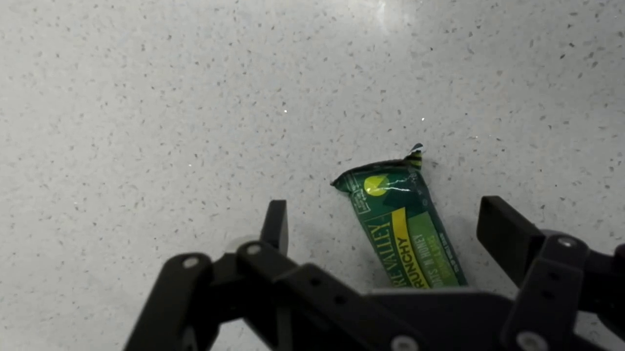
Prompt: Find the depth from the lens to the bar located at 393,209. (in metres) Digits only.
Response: 0.197

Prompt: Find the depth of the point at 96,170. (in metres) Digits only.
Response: 0.253

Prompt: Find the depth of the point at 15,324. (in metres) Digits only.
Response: 0.279

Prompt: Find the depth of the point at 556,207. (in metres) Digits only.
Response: 0.204

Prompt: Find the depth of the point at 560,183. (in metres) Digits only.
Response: 0.202

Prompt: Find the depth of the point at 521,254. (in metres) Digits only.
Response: 0.126

